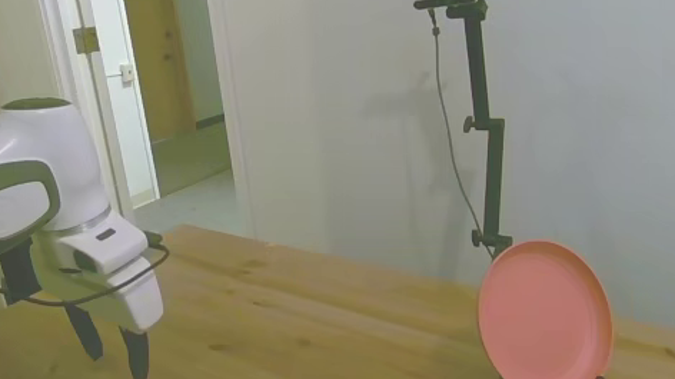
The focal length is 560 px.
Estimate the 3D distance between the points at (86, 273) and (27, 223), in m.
0.100
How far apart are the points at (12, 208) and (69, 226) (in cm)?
8.1
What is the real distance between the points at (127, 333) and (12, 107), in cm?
27.8
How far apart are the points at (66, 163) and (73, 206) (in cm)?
4.8
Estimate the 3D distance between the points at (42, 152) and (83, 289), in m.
0.183
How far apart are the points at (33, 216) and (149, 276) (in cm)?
13.9
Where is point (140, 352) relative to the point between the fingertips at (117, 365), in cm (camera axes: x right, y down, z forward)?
3.9, -3.2, -4.5
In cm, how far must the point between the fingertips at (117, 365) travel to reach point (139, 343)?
7.8
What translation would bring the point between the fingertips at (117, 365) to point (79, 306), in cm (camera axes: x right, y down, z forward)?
-4.6, -7.6, -0.9
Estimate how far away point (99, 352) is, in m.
0.734
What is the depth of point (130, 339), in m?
0.643
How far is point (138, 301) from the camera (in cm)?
59.3
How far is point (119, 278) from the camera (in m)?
0.584
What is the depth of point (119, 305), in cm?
60.9
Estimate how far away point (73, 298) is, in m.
0.671
